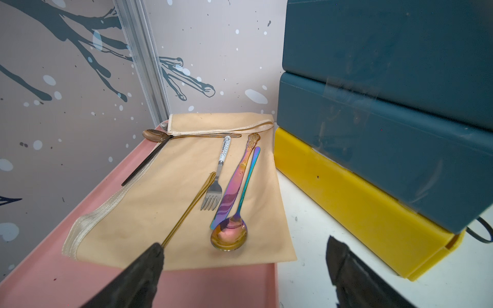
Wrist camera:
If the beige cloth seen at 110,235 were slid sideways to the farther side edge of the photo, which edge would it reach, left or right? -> Right.
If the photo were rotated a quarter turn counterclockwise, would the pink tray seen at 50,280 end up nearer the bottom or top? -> Bottom.
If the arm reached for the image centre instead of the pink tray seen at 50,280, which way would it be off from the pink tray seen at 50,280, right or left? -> Right.
